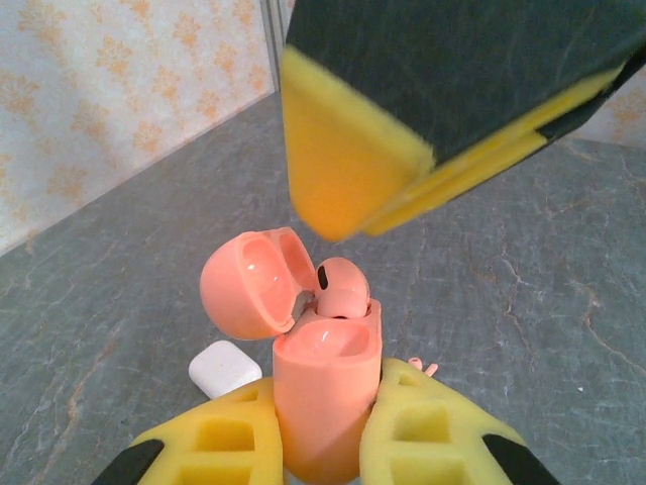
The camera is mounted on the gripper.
### Which is the closer of the two, the surface at (577, 174) or the surface at (33, 424)? Answer in JSON.
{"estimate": "surface at (33, 424)"}

### what is distance between the surface at (427, 313) and the surface at (201, 152)
Use inches. Answer in JSON.
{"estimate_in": 18.6}

### Roughly how far is the surface at (343, 44) from the surface at (316, 381) in the actual scene? Use inches. Answer in JSON.
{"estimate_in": 2.3}

